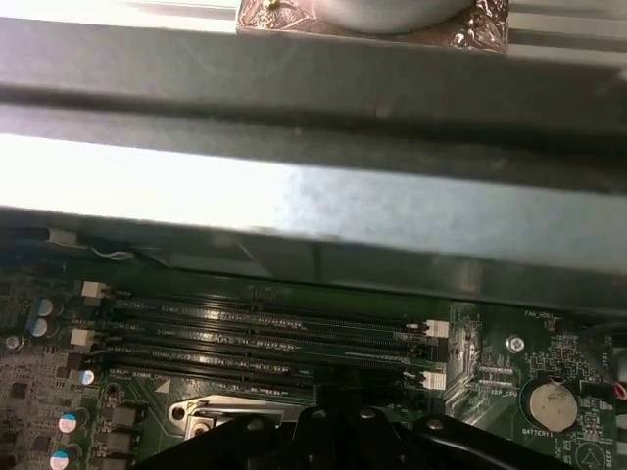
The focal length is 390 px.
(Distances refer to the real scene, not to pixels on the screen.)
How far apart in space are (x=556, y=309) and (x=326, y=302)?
10.7cm

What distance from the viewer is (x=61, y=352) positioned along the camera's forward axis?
18.1 cm

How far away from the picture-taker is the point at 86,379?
0.557 feet

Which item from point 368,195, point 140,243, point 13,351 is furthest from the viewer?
point 13,351

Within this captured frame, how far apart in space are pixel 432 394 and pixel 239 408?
8.4cm

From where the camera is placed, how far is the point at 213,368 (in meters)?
0.18

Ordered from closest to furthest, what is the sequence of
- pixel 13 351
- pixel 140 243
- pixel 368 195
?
pixel 368 195 < pixel 140 243 < pixel 13 351

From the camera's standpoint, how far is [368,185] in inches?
1.37

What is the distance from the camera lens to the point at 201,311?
18.2 cm

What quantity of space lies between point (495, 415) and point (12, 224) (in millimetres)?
207

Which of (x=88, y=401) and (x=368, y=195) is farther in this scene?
(x=88, y=401)

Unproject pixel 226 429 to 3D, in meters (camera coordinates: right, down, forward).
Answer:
(-0.022, 0.049, 0.100)

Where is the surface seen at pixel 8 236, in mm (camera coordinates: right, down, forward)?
(-109, -1, 137)

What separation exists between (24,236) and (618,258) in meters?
0.17

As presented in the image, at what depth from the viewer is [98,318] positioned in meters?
0.17

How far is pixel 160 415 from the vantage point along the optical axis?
0.571 ft

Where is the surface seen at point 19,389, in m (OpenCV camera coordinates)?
(-0.136, 0.069, 0.177)

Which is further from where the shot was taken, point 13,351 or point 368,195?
point 13,351

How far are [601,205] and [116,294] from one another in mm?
187

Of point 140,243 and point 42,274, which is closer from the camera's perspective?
point 140,243

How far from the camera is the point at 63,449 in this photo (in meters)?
0.17

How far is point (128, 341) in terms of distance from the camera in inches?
7.01
